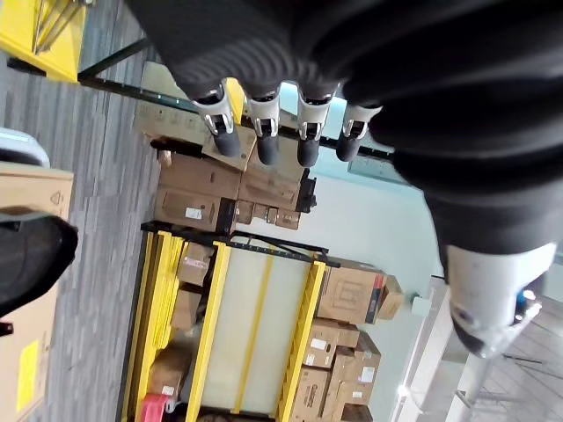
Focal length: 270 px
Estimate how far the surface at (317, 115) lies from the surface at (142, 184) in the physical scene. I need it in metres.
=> 1.821
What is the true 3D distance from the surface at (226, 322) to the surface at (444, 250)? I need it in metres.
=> 2.361
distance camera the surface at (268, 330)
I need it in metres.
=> 2.272
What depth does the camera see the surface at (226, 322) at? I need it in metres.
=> 2.250
